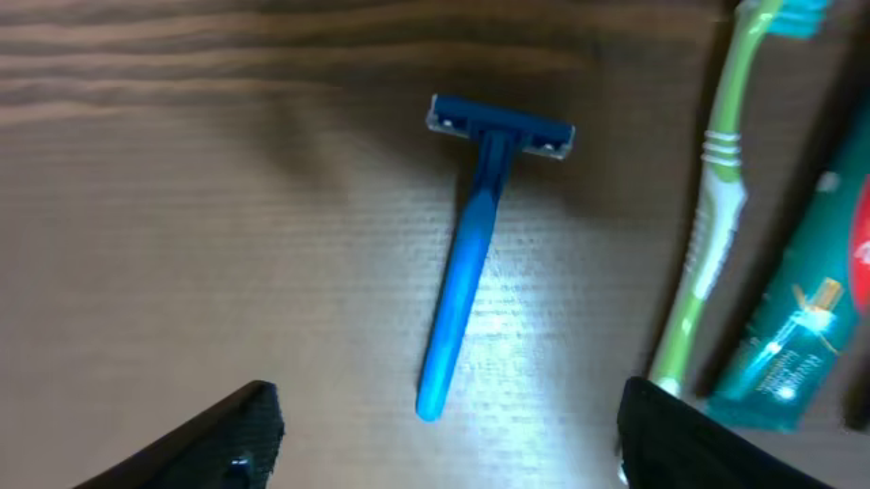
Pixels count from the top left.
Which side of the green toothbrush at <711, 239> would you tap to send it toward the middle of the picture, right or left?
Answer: Right
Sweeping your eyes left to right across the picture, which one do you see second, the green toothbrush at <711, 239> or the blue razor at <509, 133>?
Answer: The green toothbrush
